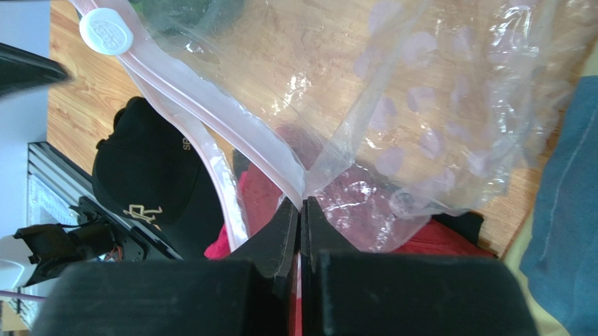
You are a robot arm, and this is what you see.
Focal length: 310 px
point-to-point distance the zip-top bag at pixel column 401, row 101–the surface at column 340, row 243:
254 millimeters
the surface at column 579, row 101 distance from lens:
213 millimeters
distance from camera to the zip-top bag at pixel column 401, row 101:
312 millimeters
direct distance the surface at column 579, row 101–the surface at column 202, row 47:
374 millimeters
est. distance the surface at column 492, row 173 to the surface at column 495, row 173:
3 millimeters
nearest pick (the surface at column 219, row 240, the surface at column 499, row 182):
the surface at column 499, row 182
